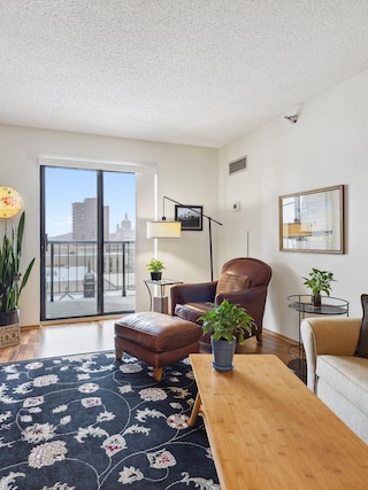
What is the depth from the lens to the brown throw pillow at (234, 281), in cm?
352.5
